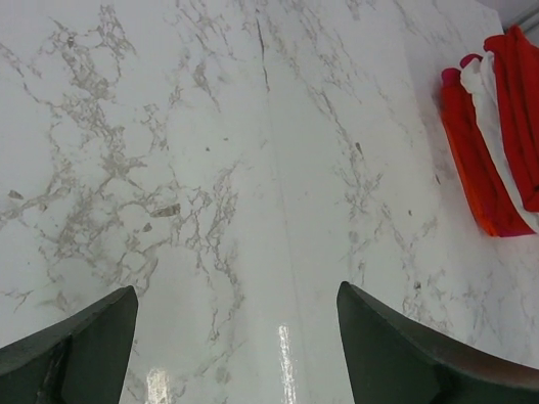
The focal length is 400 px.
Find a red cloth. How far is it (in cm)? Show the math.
Location: (496, 215)
Endpoints: (441, 89), (509, 235)
Apparent size = √((509 − 441)² + (235 − 89)²) = 161 px
Real size ≈ 20.7 cm
Distance = focal length × real size ÷ apparent size = 400 × 20.7 ÷ 161 = 51.4 cm
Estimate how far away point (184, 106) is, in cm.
35.0
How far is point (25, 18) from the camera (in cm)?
30.3
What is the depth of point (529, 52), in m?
0.440
